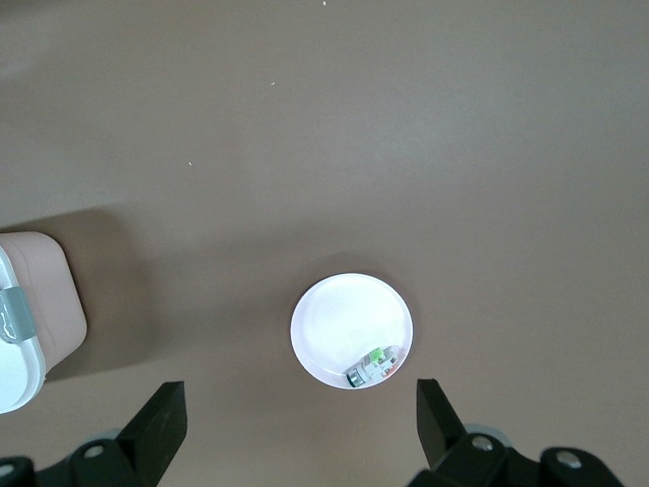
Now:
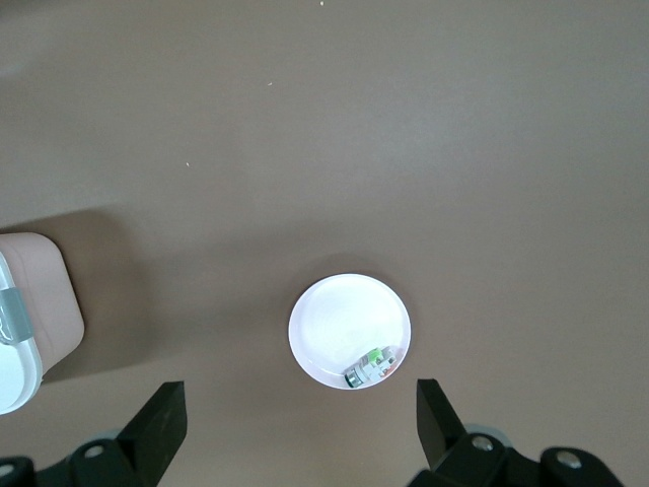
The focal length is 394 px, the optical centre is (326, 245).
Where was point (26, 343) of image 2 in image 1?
[30, 342]
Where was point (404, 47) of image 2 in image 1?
[406, 47]
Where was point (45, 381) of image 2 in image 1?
[48, 380]
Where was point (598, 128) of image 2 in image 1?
[601, 128]
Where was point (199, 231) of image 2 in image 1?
[201, 231]
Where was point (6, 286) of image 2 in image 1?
[10, 285]
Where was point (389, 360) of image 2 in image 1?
[391, 360]
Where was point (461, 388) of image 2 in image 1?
[463, 387]
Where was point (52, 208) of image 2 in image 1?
[55, 207]
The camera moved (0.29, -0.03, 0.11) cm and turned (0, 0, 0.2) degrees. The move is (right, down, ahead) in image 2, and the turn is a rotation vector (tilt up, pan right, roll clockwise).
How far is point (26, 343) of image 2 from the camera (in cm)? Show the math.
In image 1: (30, 342)
Lens distortion: small
Without the rotation = (30, 342) rotated by (0, 0, -0.2) degrees = (30, 343)
Shift in x = 30 − 26 = 4 px, too small to triangulate
Depth by eye ≈ 46.7 cm
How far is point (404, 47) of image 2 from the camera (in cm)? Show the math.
In image 1: (406, 47)
Lens distortion: small
Without the rotation = (406, 47) rotated by (0, 0, -0.2) degrees = (405, 47)
Shift in x = 405 − 404 = 1 px, too small to triangulate
Depth by eye ≈ 54.2 cm
